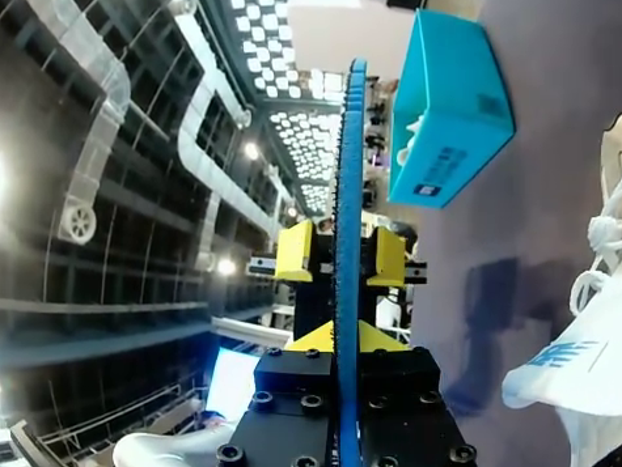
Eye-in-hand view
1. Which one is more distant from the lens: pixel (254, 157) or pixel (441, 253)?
pixel (254, 157)
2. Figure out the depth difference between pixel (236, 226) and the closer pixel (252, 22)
3.06 m
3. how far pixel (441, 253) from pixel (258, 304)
8.00 m
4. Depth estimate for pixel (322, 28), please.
4.45 m
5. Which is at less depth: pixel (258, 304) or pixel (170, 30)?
pixel (170, 30)
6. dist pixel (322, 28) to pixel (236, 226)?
5.82 m
